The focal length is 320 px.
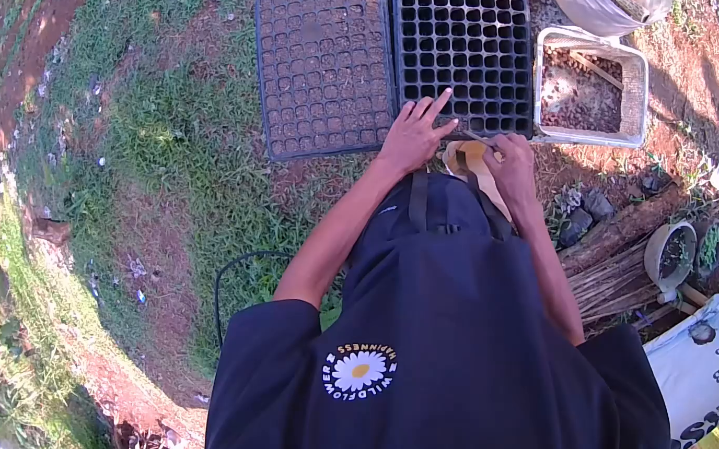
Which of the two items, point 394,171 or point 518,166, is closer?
point 518,166

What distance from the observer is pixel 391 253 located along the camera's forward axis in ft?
1.243

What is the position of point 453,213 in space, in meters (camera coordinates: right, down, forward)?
(0.125, -0.014, 0.418)

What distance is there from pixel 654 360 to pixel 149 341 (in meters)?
3.345

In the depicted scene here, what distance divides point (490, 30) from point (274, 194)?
124.3 cm

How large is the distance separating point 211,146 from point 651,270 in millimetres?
2223

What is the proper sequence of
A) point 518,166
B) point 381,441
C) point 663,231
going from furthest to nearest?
point 663,231 → point 518,166 → point 381,441

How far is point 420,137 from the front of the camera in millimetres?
513

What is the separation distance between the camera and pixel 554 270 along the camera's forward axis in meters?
0.411

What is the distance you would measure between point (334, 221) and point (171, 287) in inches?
77.63

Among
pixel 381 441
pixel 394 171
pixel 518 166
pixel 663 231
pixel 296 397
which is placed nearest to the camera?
pixel 381 441

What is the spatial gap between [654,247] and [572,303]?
1.090 meters

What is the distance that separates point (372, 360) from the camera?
25.8 cm

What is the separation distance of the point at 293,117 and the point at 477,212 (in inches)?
15.85

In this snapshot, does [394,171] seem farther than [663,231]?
No

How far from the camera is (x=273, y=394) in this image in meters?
0.228

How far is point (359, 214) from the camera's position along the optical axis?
1.526 feet

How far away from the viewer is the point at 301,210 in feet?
4.918

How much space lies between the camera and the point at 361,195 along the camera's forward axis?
47.5 cm

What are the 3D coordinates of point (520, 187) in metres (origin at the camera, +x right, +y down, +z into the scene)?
(0.247, -0.053, 0.446)

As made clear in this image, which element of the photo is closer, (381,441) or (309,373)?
(381,441)

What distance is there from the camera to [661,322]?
1263 mm

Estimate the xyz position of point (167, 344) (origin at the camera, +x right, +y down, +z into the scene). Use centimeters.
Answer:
(-155.1, 98.7, 210.5)
